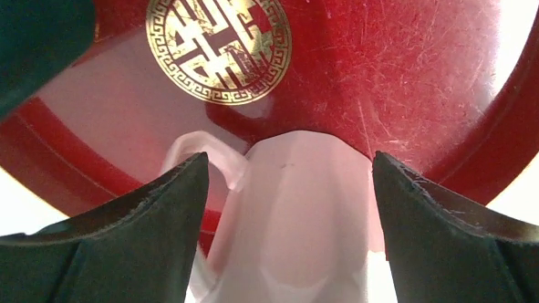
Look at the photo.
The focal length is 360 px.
### If you cut the photo in half but wanted to keep the part of the red tray at (434, 9), which half would you throw away, left or right?
left

### Suppose a camera move to centre the red tray at (434, 9) is too small. Which side of centre will the red tray at (434, 9) still be on, left or right?
right

